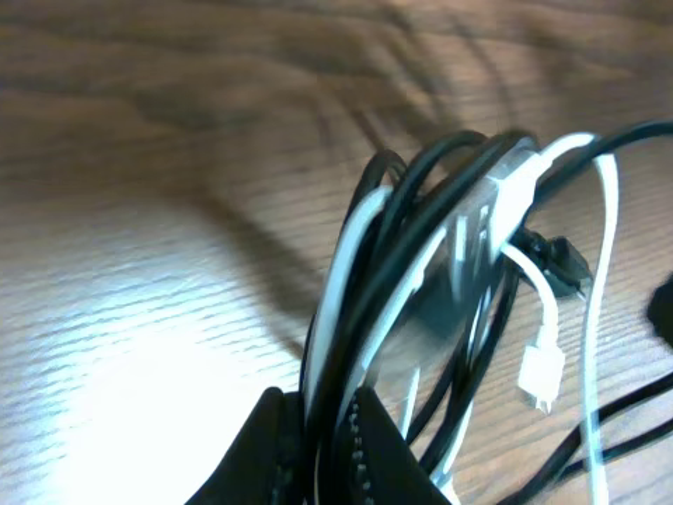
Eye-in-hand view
What's the camera depth reading for the point at x=418, y=373? A rough figure will do. Tell me briefly. 0.18 metres from the camera.
Which object, the point at x=146, y=139 or the point at x=600, y=314, has more distance to the camera? Answer in a sentence. I'd go with the point at x=600, y=314.
Is the point at x=230, y=288 nearer to the point the photo was taken from than the point at x=361, y=436? nope
What's the range from the camera to the point at x=89, y=452? A rough figure will do. Answer in a sentence. It's about 0.14 metres away.
Estimate, in the real 3D scene, the distance from the point at x=89, y=452 to the point at x=230, y=288. A rough figure will do. Tell me briefly. Just about 0.07 metres.
